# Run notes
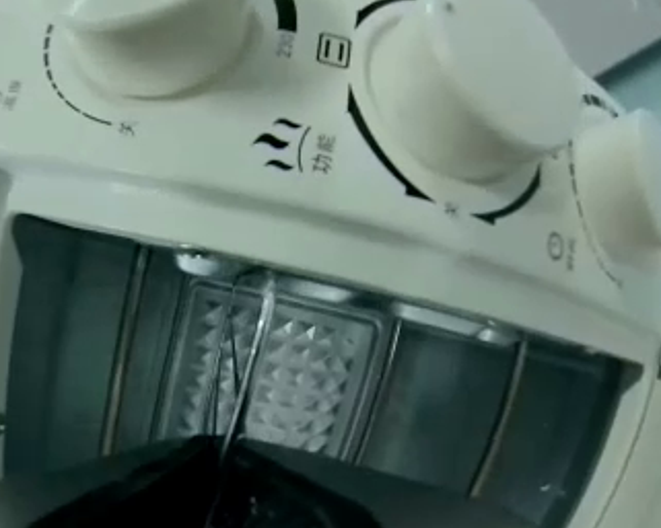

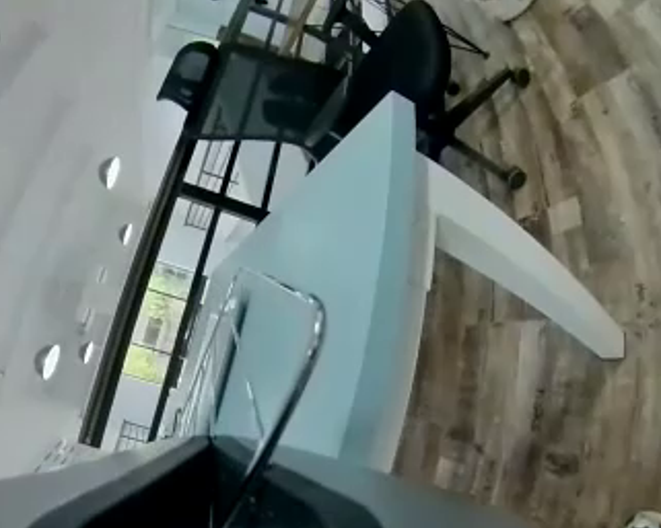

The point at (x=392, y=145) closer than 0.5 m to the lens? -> Yes.
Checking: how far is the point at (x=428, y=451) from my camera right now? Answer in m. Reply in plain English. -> The point at (x=428, y=451) appears at a camera distance of 0.918 m.
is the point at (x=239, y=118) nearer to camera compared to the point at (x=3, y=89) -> Yes.
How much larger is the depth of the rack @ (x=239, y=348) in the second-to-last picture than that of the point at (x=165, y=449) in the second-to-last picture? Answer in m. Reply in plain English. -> Subtracting the depth of the point at (x=165, y=449) in the second-to-last picture from that of the rack @ (x=239, y=348) in the second-to-last picture gives 0.200 m.
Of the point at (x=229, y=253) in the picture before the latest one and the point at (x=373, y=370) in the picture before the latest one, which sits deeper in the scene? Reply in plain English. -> Ranking the point at (x=229, y=253) in the picture before the latest one and the point at (x=373, y=370) in the picture before the latest one by depth, the farther comes out as the point at (x=373, y=370) in the picture before the latest one.
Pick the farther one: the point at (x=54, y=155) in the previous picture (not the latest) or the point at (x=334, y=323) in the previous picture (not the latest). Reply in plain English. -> Comparing how far the point at (x=54, y=155) in the previous picture (not the latest) and the point at (x=334, y=323) in the previous picture (not the latest) are from the camera, the farther is the point at (x=334, y=323) in the previous picture (not the latest).
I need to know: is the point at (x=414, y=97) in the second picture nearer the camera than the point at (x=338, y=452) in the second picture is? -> No.
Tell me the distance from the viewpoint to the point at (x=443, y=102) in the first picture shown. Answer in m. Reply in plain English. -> The camera is separated from the point at (x=443, y=102) in the first picture shown by 0.054 m.
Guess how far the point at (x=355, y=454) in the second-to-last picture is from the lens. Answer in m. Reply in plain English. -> Looking through the camera, the point at (x=355, y=454) in the second-to-last picture is about 0.298 m away.
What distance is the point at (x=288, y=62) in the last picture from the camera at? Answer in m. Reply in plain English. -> Along the camera's viewing axis, the point at (x=288, y=62) in the last picture is 1.138 m out.
